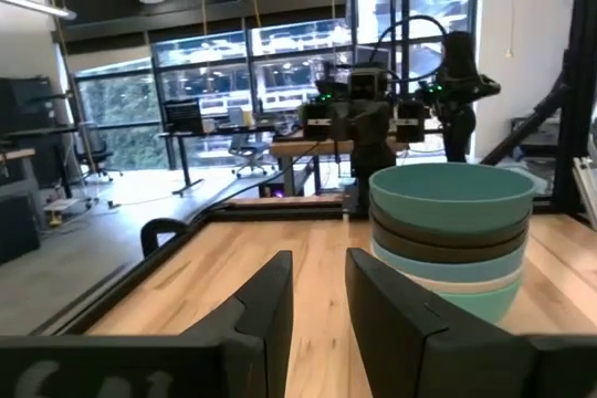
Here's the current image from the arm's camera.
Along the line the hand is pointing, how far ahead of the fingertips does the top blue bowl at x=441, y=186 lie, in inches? 11.8 in
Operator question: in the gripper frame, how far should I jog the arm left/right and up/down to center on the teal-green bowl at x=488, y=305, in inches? 6.7 in to the right, then 5.4 in down
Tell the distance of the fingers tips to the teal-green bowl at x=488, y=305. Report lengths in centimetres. 27.6 cm
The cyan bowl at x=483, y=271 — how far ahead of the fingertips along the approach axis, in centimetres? 17.1 cm
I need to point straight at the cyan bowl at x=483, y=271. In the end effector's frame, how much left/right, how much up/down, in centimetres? 16.0 cm to the right, then 10.4 cm down
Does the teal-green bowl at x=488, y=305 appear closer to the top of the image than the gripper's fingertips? no
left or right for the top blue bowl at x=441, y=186 right
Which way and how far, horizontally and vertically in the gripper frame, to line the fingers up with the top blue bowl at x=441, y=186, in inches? 6.7 in to the right, then 2.7 in down
